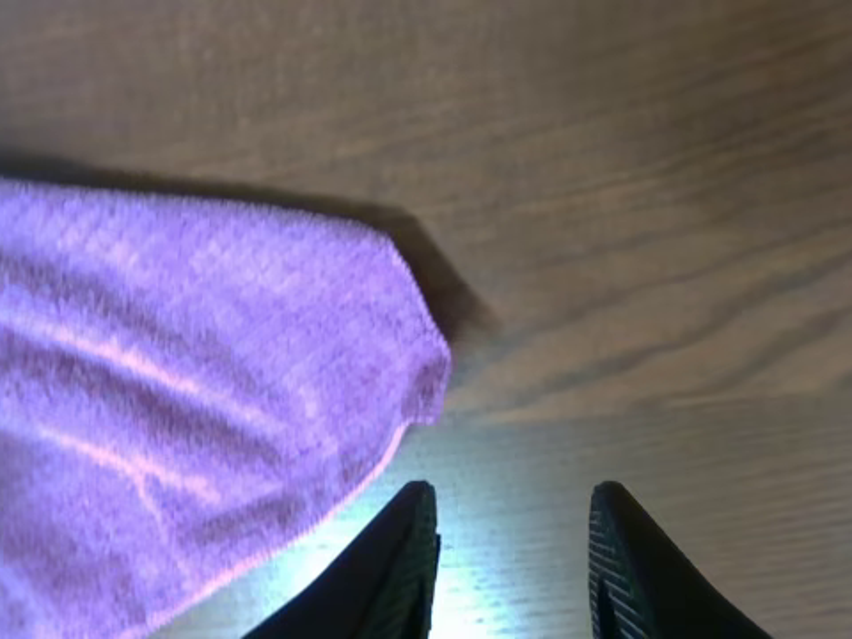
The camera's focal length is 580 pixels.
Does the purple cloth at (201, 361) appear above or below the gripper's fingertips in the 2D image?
above
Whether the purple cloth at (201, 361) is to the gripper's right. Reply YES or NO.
NO
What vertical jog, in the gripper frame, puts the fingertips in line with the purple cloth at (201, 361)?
3.7 cm down
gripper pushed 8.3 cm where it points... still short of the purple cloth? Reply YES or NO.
YES
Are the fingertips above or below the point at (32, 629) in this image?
above
